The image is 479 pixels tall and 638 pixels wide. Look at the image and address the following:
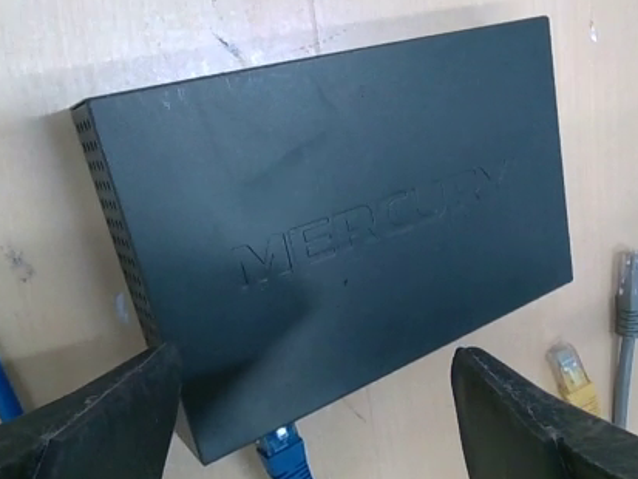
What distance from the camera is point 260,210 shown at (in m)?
0.164

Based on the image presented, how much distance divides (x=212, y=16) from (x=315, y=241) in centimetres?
7.1

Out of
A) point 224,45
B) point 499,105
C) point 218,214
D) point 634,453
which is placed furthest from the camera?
point 499,105

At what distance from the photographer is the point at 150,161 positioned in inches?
5.85

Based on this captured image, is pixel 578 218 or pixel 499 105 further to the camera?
pixel 578 218

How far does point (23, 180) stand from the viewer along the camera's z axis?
15.8 centimetres

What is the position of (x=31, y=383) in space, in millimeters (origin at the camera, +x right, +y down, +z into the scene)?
(-77, 39, 161)

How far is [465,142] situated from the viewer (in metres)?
0.199

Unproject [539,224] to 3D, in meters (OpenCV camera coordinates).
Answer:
(0.081, -0.005, 0.220)

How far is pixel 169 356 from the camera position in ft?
0.476

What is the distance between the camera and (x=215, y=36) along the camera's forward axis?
0.180 metres

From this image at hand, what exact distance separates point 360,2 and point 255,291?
0.104 meters

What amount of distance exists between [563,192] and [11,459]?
202 millimetres

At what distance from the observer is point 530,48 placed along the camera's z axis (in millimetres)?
209

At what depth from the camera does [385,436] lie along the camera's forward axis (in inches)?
8.85

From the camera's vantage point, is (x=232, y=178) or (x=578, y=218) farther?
(x=578, y=218)

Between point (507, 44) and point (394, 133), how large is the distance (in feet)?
0.182

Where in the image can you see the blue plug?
(285, 456)
